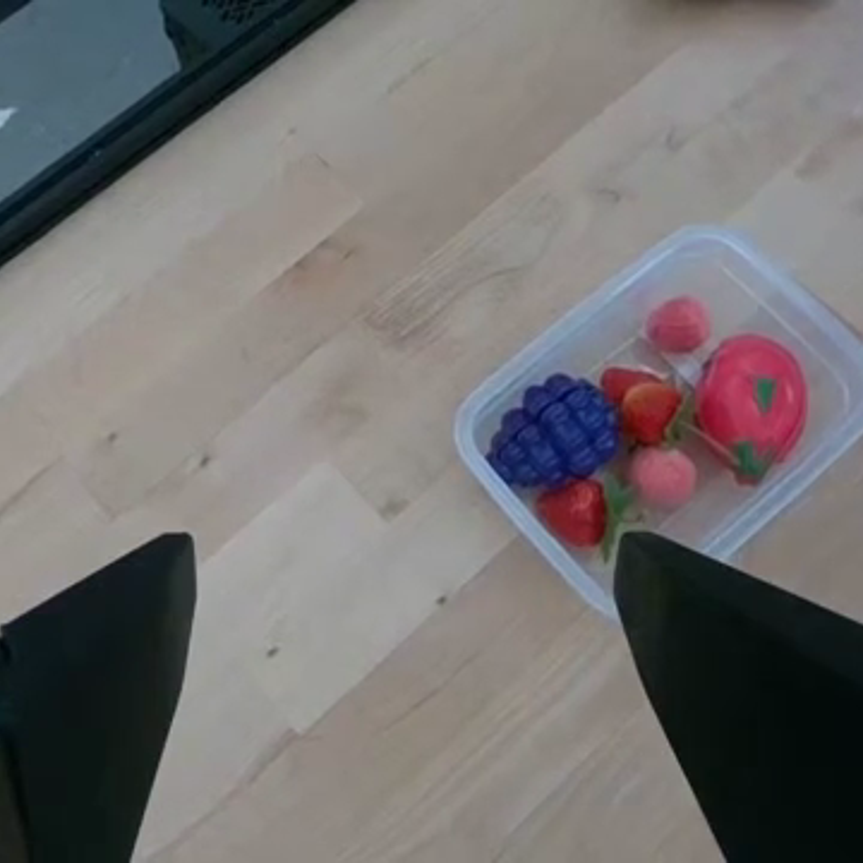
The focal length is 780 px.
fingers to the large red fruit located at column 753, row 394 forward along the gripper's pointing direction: 23.5 centimeters
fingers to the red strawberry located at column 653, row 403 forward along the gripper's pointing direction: 24.0 centimeters
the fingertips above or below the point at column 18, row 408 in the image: below
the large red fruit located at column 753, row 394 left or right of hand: right
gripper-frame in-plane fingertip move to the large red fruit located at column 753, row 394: right 17.3 centimeters, down 4.4 centimeters
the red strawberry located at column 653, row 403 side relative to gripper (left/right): right
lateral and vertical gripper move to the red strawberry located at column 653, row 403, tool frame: right 13.1 centimeters, down 5.0 centimeters
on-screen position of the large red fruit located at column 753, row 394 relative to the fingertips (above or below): above
